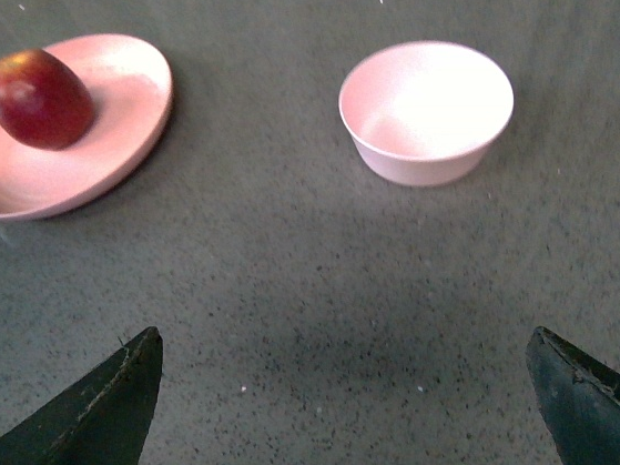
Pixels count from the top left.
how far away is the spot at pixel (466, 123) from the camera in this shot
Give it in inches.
~13.9 inches.
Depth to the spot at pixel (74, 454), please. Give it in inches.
~2.7 inches.
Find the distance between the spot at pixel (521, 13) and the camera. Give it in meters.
~0.420 meters.
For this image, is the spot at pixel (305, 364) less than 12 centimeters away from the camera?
No.
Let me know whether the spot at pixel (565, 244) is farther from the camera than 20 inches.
No.
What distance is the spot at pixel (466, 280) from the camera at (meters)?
~0.281 meters.
